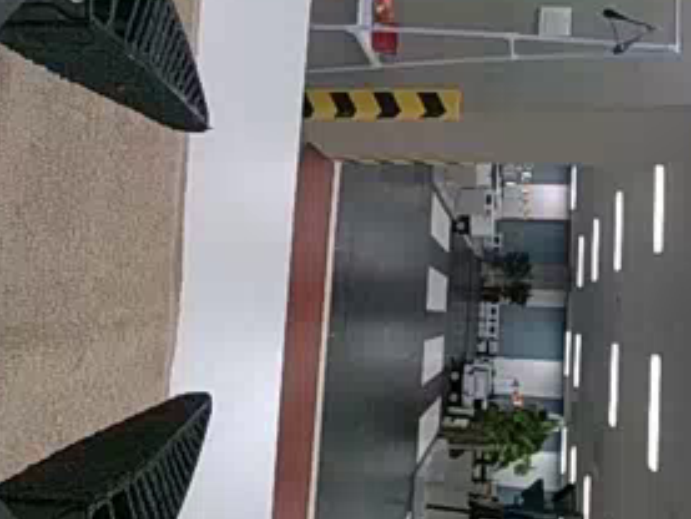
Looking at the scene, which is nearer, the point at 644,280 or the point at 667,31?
the point at 667,31

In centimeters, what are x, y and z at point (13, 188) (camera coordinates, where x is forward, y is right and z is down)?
(27.6, -15.3, -3.3)

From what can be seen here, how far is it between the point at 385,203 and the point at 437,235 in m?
2.958

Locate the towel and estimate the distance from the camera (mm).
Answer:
(73, 250), 313 mm

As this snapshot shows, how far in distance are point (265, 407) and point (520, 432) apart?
8.942m

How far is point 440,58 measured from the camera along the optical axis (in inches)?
84.96

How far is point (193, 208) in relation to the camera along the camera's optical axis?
1.430ft

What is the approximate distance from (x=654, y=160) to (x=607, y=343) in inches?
279.34

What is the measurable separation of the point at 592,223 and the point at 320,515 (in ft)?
29.138

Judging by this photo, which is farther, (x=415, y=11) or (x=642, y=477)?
(x=642, y=477)

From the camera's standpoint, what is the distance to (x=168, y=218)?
385 millimetres

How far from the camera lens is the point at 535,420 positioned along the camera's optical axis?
8898 millimetres

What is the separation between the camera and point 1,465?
0.277 meters

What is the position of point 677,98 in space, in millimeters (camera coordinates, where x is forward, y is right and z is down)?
(1869, 1241, -606)

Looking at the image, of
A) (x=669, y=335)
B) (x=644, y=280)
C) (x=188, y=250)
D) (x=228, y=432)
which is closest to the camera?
(x=188, y=250)

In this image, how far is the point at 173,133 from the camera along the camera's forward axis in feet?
1.273

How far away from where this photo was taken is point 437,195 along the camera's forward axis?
23.441ft

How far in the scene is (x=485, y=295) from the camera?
11.895 metres
